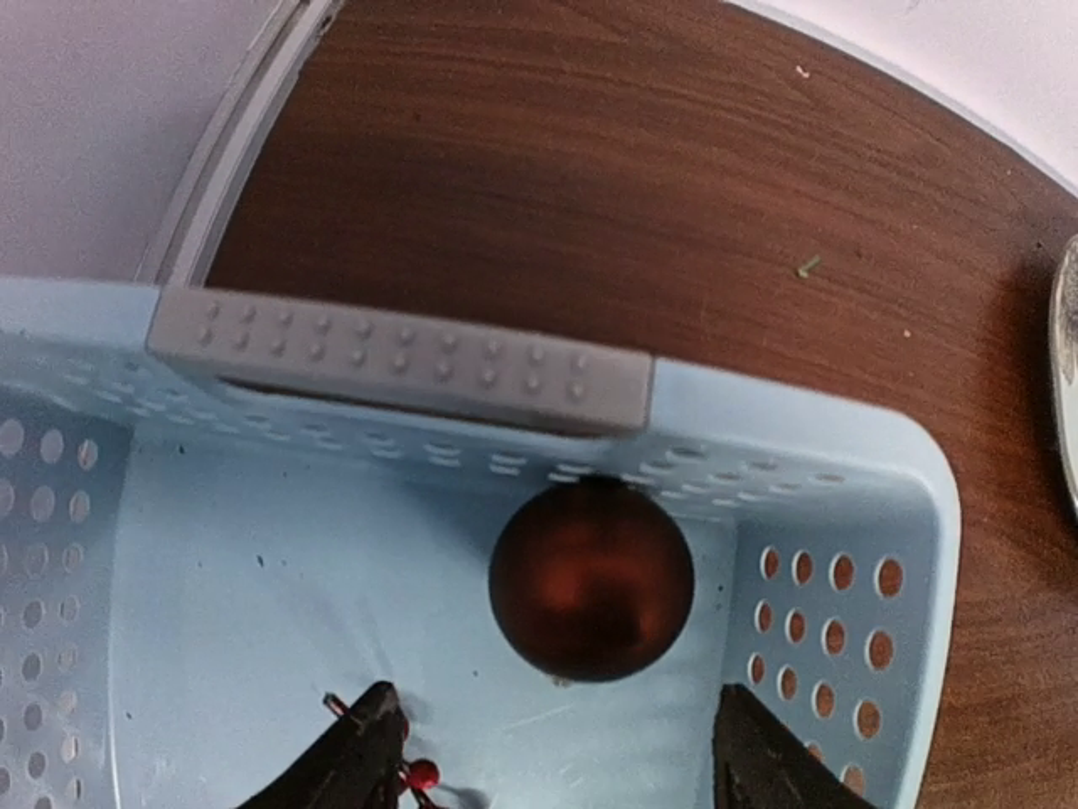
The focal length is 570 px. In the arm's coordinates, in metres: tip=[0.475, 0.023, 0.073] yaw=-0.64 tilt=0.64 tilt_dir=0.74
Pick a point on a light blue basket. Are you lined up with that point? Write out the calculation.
Light blue basket: at (226, 555)
Where the gripper would land, going straight down: (543, 683)
Gap right in the image: about -0.089 m
Gap up in the image: about 0.025 m
Image right, in the arm's axes = (cos(yaw), sin(yaw)) = (cos(-0.64), sin(-0.64)) = (0.802, -0.597)
Image up, in the arm's axes = (-sin(yaw), cos(yaw)) = (0.597, 0.802)
Move = gap right * image right + gap up * image up = -0.089 * (0.802, -0.597) + 0.025 * (0.597, 0.802) = (-0.056, 0.073) m
New position = tip + move = (0.475, 0.023) + (-0.056, 0.073) = (0.419, 0.096) m
Length of the move = sqrt((-0.056)^2 + 0.073^2) = 0.092 m
Lined up (within 0.02 m)? 0.092 >= 0.02, so no
